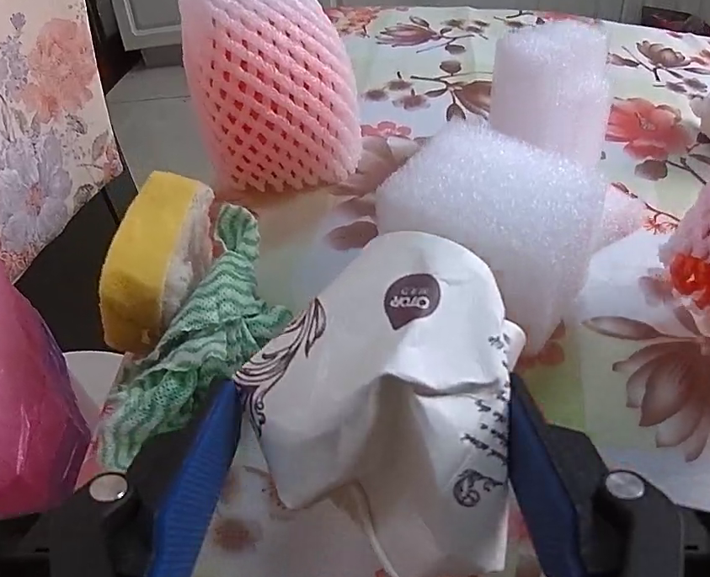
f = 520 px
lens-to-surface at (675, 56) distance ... 35.0 cm
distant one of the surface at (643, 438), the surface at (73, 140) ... the surface at (73, 140)
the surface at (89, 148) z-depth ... 55.5 cm
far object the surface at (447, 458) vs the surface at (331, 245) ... the surface at (331, 245)
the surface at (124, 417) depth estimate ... 15.1 cm
